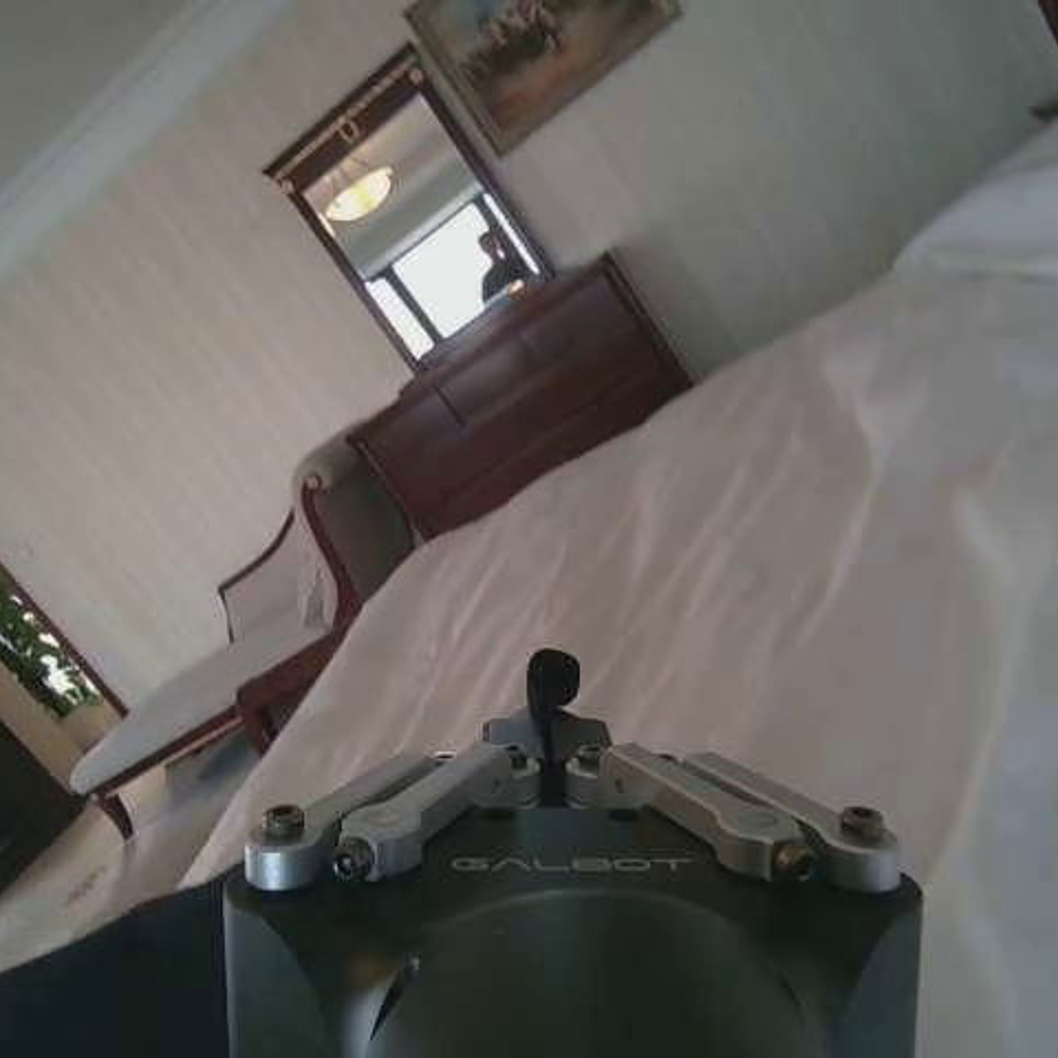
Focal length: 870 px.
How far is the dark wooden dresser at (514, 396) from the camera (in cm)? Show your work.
Actual span ~ 112.3 cm
Edges: (382, 475), (648, 318)
Apparent span = sqrt((648 - 382)**2 + (475 - 318)**2) = 309 px
Distance from the camera = focal length * actual span / apparent span = 870 * 112.3 / 309 = 316.2 cm
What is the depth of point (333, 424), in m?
3.752
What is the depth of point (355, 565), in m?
3.224
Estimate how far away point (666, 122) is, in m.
3.147
